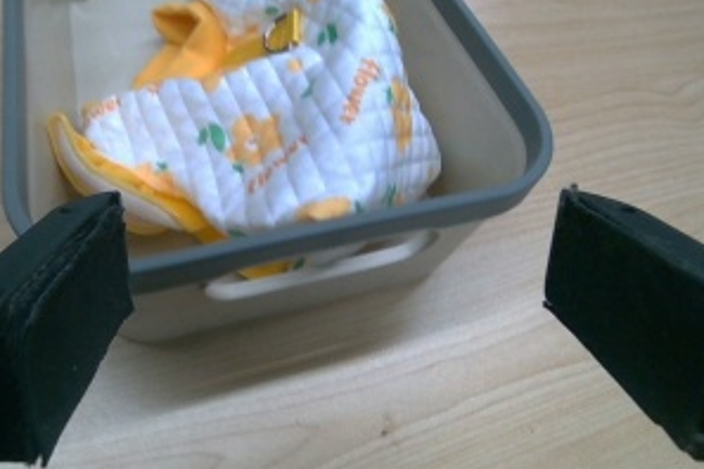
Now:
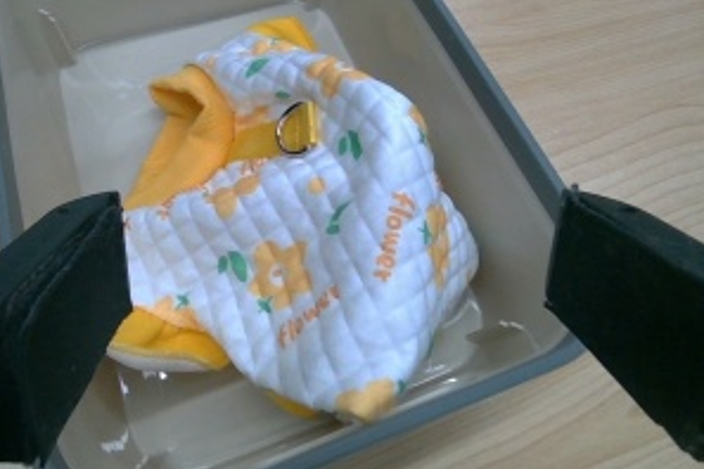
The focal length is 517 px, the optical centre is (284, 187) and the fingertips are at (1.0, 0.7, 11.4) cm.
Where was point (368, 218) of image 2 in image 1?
[338, 77]
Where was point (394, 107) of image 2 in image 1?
[369, 0]
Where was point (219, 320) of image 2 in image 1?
[194, 180]
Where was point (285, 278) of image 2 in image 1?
[259, 143]
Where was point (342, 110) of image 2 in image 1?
[323, 9]
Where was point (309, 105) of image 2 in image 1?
[294, 14]
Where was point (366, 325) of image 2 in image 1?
[329, 158]
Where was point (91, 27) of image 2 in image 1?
out of view
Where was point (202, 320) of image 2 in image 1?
[178, 182]
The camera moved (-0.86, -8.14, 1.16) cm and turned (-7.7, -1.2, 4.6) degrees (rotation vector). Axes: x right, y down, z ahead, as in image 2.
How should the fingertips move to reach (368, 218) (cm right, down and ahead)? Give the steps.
Match in image 1: (338, 77)
Lens distortion: small
Corrected for the turn = (338, 77) rotated by (7.7, 1.2, -4.6) degrees = (339, -3)
Parallax in y = -3 − 218 = -221 px
Pixels from centre = -3 − 187 = -190 px
Depth = (focal length × move down − pixels from centre × move ahead) ÷ parallax = (517 × (-8.14) − (-190) × 1.16) ÷ (-221) = (-4208.38 − (-220.4)) ÷ (-221) = -3987.98 ÷ (-221) = 18.0 cm
Right of the camera = (x − centre x) × depth ÷ focal length = (368 − 284) × 18.0 ÷ 517 = 2.9 cm
Down from the camera = (y − centre y) × depth ÷ focal length = (218 − 187) × 18.0 ÷ 517 = 1.1 cm
From the fingertips = (right, down, depth) − fingertips = (2.9, 1.1, 18.0) − (1.0, 0.7, 11.4) = (1.9, 0.4, 6.6) cm
Would the fingertips close on that exact spot? no
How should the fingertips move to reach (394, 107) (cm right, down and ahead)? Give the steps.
Match in image 1: (369, 0)
Lens distortion: small
Corrected for the turn = (369, 0) rotated by (7.7, 1.2, -4.6) degrees = (367, -91)
Parallax in y = -91 − 107 = -198 px
Pixels from centre = -91 − 187 = -278 px
Depth = (focal length × move down − pixels from centre × move ahead) ÷ parallax = (517 × (-8.14) − (-278) × 1.16) ÷ (-198) = (-4208.38 − (-322.48)) ÷ (-198) = -3885.9 ÷ (-198) = 19.6 cm
Right of the camera = (x − centre x) × depth ÷ focal length = (394 − 284) × 19.6 ÷ 517 = 4.2 cm
Down from the camera = (y − centre y) × depth ÷ focal length = (107 − 187) × 19.6 ÷ 517 = -3.0 cm
From the fingertips = (right, down, depth) − fingertips = (4.2, -3.0, 19.6) − (1.0, 0.7, 11.4) = (3.2, -3.7, 8.2) cm
Would the fingertips close on that exact spot? no
